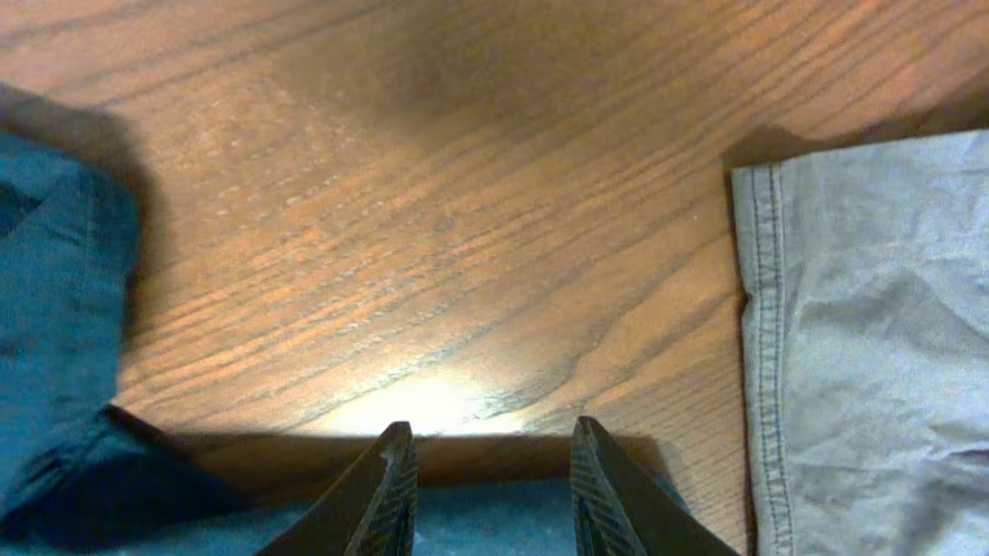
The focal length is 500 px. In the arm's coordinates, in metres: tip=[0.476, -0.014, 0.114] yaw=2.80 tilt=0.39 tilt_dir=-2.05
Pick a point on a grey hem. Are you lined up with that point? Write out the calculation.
Grey hem: pixel (881, 340)
Where the gripper would land: (475, 344)
Error right in the picture ≈ 0.178 m
Error up in the picture ≈ 0.002 m
Picture right, in the arm's axes = (cos(yaw), sin(yaw)) = (cos(2.80), sin(2.80)) = (-0.942, 0.335)
Picture up, in the arm's axes = (-sin(yaw), cos(yaw)) = (-0.335, -0.942)
Move = error right × picture right + error up × picture up = 0.178 × (-0.942, 0.335) + 0.002 × (-0.335, -0.942) = (-0.168, 0.058) m
Target = tip + move = (0.476, -0.014) + (-0.168, 0.058) = (0.308, 0.044) m
Distance to move = √((-0.168)² + 0.058²) = 0.178 m
Lined up (within 0.02 m)? 0.178 ≥ 0.02, so no
